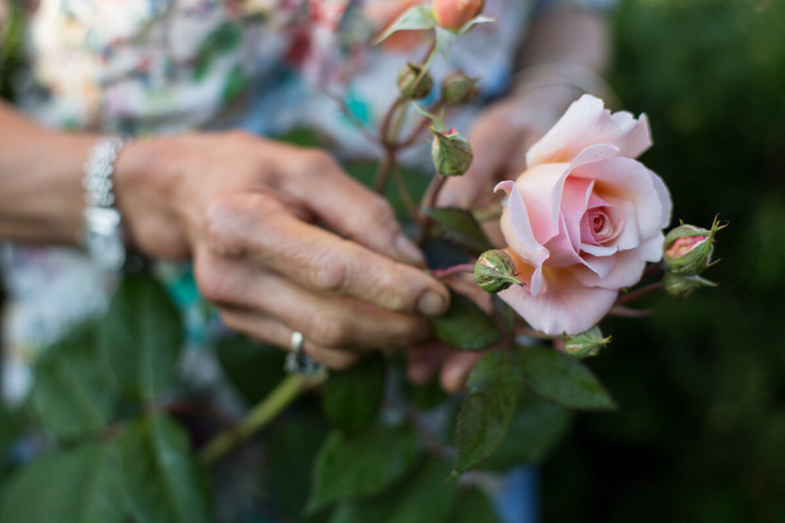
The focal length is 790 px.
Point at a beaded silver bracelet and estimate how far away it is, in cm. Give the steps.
Location: (101, 205)
Endpoints: (101, 138), (106, 270)
Span in the image = √((106 − 101)² + (270 − 138)²) = 132 px
Actual span ≈ 6.5 cm
Depth = focal length × actual span / span in the image = 790 × 6.5 / 132 = 38.9 cm
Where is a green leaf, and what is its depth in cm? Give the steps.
Location: (141, 337)
Endpoints: (138, 274), (146, 400)
Span in the image = √((146 − 138)² + (400 − 274)²) = 126 px
Actual span ≈ 6.1 cm
Depth = focal length × actual span / span in the image = 790 × 6.1 / 126 = 38.2 cm
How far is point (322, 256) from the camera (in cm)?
29.0
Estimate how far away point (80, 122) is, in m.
0.444
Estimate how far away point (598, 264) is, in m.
0.235
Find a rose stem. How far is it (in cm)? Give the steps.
Location: (260, 415)
Endpoints: (201, 460), (326, 371)
Span in the image = √((326 − 201)² + (460 − 371)²) = 153 px
Actual span ≈ 7.8 cm
Depth = focal length × actual span / span in the image = 790 × 7.8 / 153 = 40.3 cm
